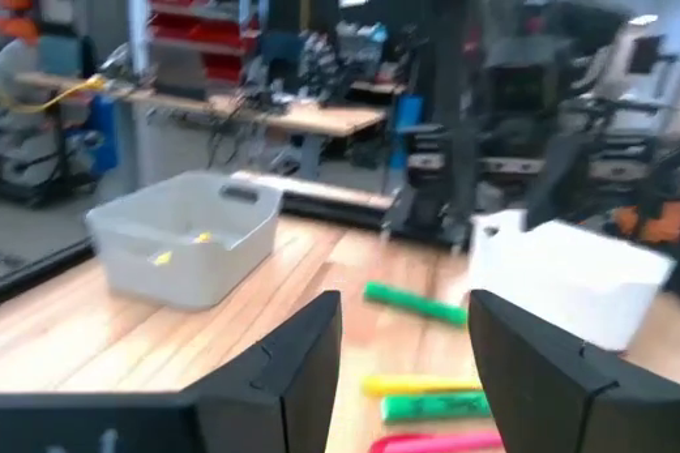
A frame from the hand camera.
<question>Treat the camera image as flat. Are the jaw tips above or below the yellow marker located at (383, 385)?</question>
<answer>above</answer>
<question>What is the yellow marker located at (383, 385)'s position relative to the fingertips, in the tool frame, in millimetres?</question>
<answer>0 to the left / 177 down / 189 forward</answer>
